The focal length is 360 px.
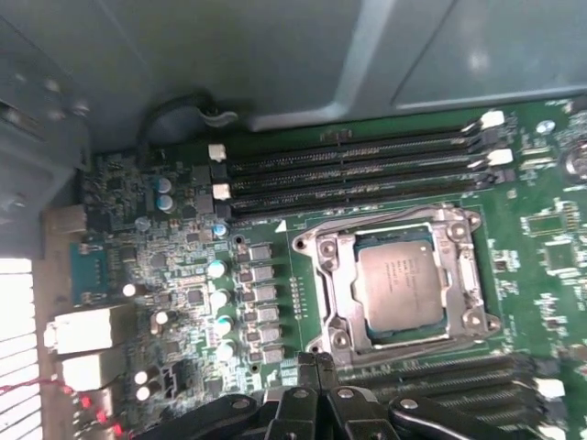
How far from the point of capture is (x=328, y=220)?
0.635 feet

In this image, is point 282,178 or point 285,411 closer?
point 285,411

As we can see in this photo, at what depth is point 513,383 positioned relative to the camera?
7.16 inches

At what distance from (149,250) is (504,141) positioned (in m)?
0.204

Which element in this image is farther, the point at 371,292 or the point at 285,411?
the point at 371,292

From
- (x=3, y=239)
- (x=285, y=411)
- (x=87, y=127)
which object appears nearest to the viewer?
(x=285, y=411)

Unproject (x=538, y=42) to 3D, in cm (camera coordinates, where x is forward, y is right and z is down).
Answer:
(14.8, 10.1, -7.5)

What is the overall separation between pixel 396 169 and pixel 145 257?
14.2 cm

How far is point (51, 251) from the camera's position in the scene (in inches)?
6.50

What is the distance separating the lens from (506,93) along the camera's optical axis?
0.197 metres

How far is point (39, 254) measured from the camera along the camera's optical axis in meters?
0.158

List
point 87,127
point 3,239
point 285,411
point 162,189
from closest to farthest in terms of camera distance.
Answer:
point 285,411 → point 3,239 → point 87,127 → point 162,189

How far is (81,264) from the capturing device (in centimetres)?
18.1

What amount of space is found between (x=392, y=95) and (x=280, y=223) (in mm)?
86

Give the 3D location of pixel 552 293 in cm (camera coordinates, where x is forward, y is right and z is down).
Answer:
(19.2, 13.9, 3.7)

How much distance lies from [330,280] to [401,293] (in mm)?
36

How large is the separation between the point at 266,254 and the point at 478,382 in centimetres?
12.6

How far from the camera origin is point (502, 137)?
7.96 inches

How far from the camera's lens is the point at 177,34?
0.390 feet

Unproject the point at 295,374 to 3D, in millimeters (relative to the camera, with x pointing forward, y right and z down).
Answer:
(184, 1, 77)

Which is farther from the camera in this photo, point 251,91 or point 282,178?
point 282,178

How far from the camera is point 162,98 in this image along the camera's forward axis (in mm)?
156

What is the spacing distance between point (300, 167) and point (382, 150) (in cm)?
4.6
